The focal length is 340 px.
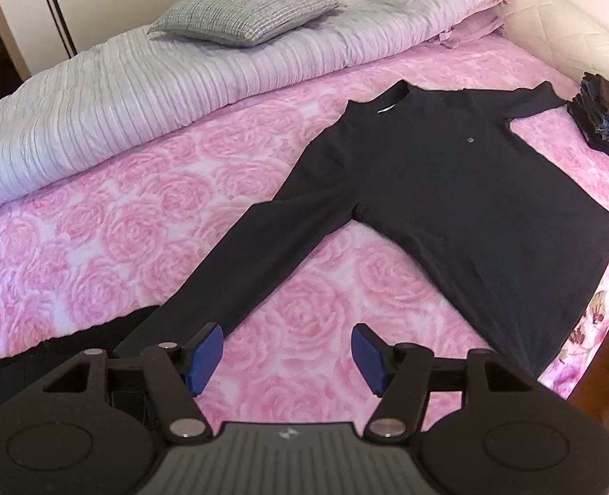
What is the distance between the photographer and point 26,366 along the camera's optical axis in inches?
14.57

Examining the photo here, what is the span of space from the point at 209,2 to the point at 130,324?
0.790m

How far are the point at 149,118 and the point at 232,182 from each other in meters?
0.249

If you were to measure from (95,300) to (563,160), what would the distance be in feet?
3.266

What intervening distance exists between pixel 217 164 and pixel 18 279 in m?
0.442

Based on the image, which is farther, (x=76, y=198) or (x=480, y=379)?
(x=76, y=198)

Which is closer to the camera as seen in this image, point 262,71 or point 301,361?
point 301,361

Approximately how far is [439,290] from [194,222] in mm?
395

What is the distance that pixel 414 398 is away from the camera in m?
0.072

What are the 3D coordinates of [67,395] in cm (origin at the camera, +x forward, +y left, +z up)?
(6.1, 5.5, -3.4)

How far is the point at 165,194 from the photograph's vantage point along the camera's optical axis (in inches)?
22.68

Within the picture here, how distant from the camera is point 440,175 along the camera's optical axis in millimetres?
573

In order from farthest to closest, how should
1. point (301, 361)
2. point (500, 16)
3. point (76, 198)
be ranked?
point (500, 16), point (76, 198), point (301, 361)

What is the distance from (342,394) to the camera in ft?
1.252

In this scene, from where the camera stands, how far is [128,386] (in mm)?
80

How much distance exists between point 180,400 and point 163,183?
590mm

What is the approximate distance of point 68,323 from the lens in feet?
1.442

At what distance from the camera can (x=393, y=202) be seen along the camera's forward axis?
545 mm

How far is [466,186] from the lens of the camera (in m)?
0.561

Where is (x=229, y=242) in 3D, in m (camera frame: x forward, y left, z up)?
(0.496, 0.110, 0.008)

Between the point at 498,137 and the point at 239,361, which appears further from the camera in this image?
the point at 498,137

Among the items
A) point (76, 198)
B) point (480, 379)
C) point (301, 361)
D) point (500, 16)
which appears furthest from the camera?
point (500, 16)

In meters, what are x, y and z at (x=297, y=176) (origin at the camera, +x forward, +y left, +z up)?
(0.580, 0.012, 0.121)
